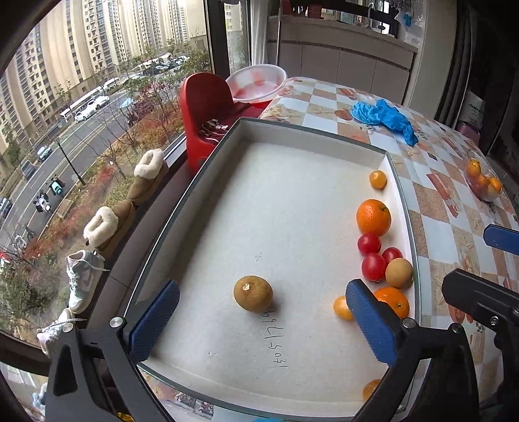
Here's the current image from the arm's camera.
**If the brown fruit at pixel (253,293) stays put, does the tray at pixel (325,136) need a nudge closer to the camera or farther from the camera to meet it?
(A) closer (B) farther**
A

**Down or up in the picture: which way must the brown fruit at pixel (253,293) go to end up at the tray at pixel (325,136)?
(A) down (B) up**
B

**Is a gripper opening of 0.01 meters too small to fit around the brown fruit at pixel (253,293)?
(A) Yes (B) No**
A

